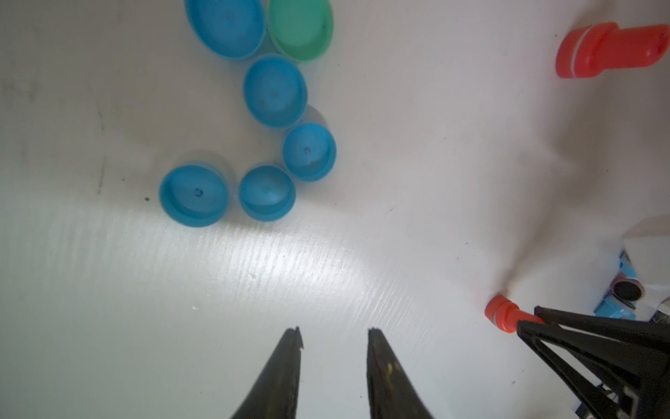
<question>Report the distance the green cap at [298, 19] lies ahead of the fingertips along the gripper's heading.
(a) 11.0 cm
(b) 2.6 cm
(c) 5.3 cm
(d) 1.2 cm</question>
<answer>(c)</answer>
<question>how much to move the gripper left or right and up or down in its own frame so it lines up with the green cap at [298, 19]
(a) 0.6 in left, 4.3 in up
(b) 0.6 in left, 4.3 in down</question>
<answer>(a)</answer>
